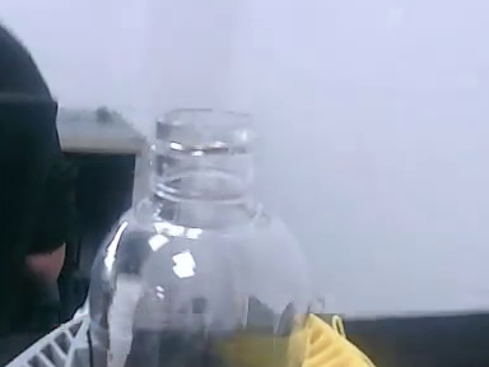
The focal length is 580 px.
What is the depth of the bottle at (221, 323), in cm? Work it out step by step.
Real size: about 4.1 cm
Edges: (91, 323), (302, 323)
Size in the image = 302 - 91 = 211 px
Depth = focal length * real size / size in the image = 580 * 4.1 / 211 = 11.3 cm
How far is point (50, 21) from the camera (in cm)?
186.9
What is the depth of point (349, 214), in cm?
111.2
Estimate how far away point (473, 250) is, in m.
0.87
